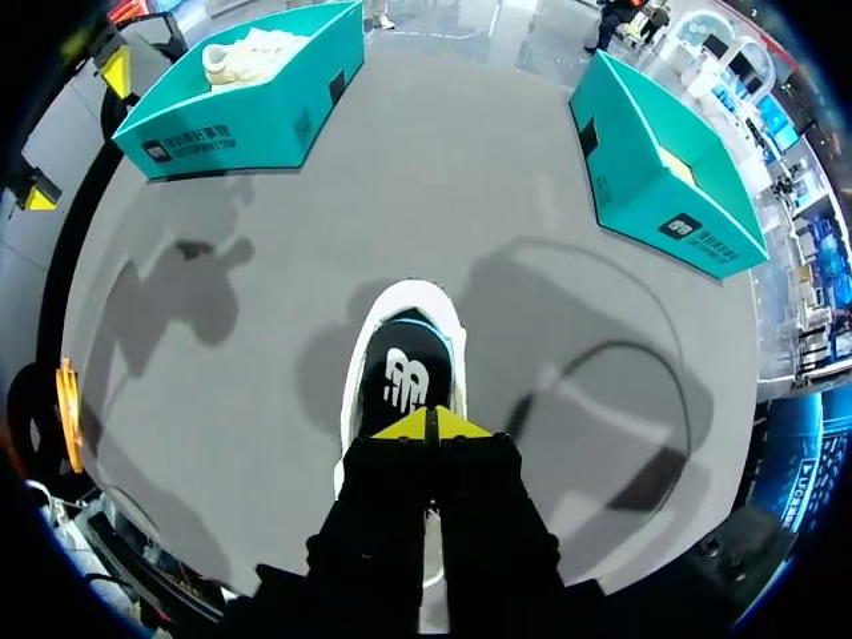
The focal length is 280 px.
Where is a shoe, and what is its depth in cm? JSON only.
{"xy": [406, 365], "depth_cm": 17.5}
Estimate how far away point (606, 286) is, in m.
0.302
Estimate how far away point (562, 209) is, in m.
0.320
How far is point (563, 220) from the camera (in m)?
0.316
